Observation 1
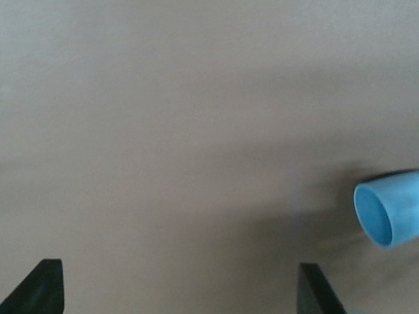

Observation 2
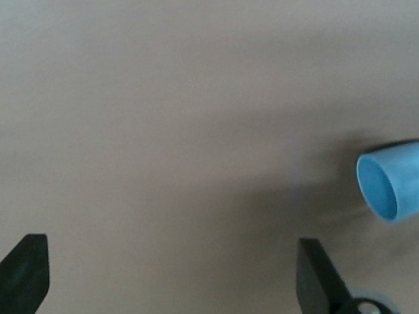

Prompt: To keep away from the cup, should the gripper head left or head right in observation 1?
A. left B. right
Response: A. left

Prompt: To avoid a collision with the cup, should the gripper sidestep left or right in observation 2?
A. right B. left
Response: B. left

